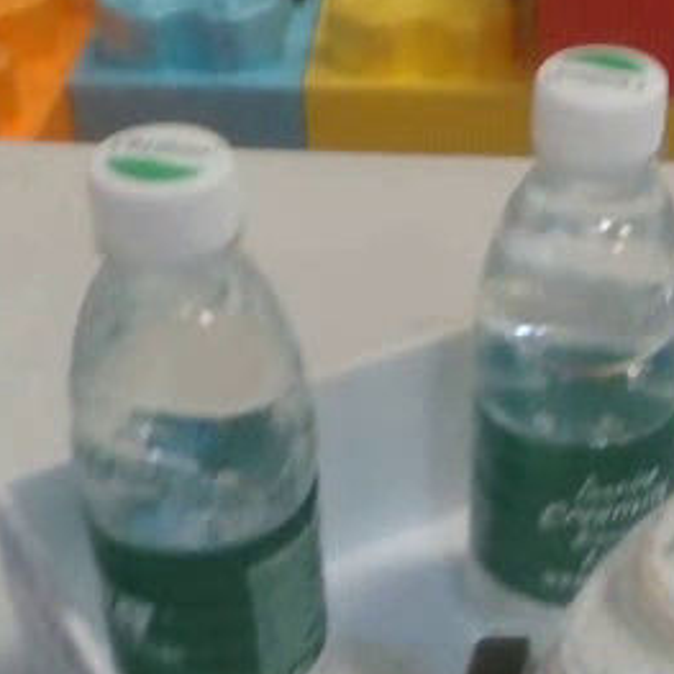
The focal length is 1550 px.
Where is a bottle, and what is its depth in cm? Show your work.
Pixel: (193, 411)
Edge pixels: (76, 459), (313, 444)
Apparent span = √((313 - 76)² + (459 - 444)²) = 237 px
Actual span ≈ 5.6 cm
Distance = focal length · actual span / apparent span = 1550 · 5.6 / 237 = 36.6 cm
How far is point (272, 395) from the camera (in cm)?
36.1
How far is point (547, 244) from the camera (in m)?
0.39
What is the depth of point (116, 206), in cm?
32.6
